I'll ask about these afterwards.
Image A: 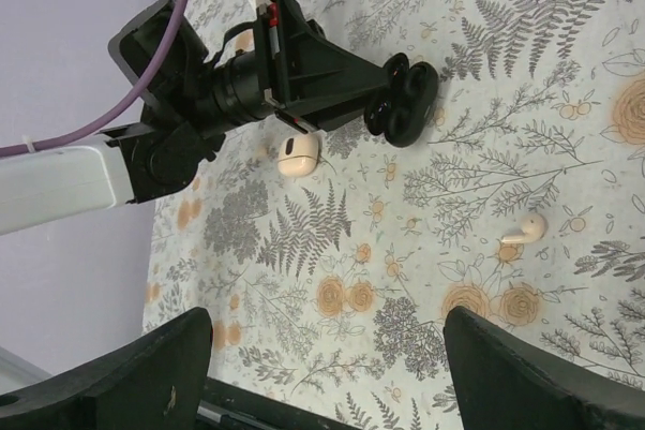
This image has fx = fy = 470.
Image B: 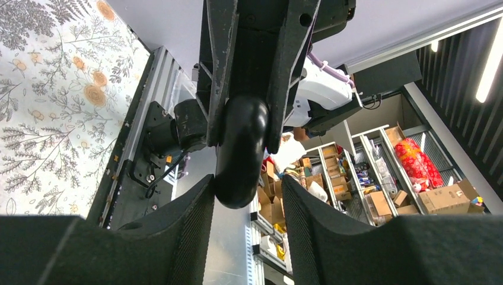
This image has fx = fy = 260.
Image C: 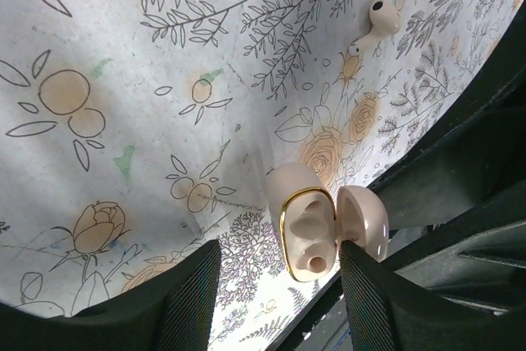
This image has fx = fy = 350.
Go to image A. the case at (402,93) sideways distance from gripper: 6cm right.
